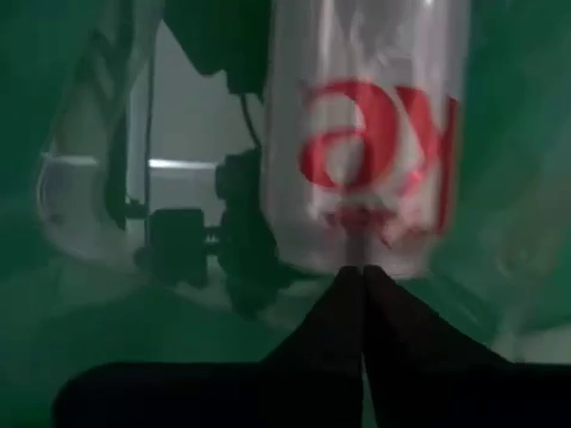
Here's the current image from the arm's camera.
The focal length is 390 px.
I need to know: is the spot at (352, 176) nearer the camera than the spot at (193, 269) is?
Answer: Yes.
The spot at (245, 289) vs the spot at (394, 57): is the first one nearer the camera?
Answer: No.
What's the depth of the spot at (111, 49) in this frame in inches? Digits only.
Answer: 7.2
Where along the depth axis is the spot at (143, 237), counting from the camera in inches? Digits only.
Answer: 7.4
